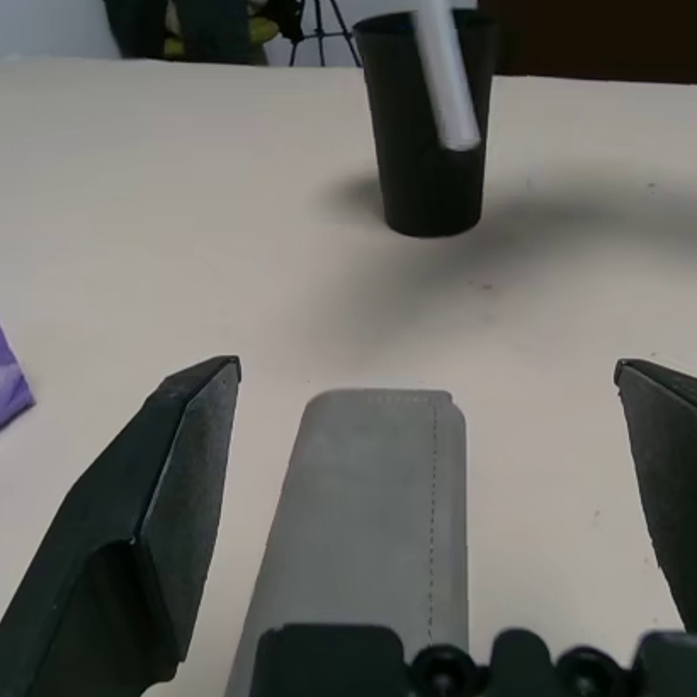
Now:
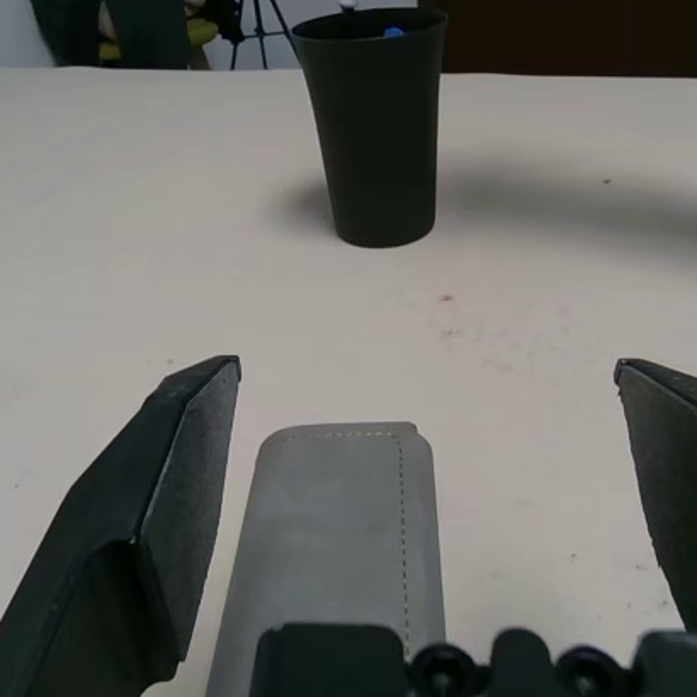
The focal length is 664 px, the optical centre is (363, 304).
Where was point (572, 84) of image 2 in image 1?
[626, 90]
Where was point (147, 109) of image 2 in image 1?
[209, 101]
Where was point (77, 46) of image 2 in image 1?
[143, 41]
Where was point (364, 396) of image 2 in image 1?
[405, 372]
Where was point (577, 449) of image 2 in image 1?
[605, 430]
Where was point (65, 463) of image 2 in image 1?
[126, 415]
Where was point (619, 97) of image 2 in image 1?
[673, 104]
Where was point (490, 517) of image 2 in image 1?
[517, 485]
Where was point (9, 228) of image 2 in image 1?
[79, 206]
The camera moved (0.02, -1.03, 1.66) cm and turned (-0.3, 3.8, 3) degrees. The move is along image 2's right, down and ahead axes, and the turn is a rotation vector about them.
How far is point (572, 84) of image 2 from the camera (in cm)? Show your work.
In image 1: (626, 90)
Lens distortion: small
Corrected for the turn = (626, 90) rotated by (0.3, -3.8, -3) degrees = (565, 79)
Shift in x = 565 - 572 = -7 px, too small to triangulate
Depth ≈ 60.3 cm
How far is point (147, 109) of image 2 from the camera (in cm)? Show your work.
In image 1: (209, 101)
Lens distortion: small
Corrected for the turn = (209, 101) rotated by (0.3, -3.8, -3) degrees = (151, 103)
Shift in y = 103 - 109 = -6 px, too small to triangulate
Depth ≈ 66.5 cm
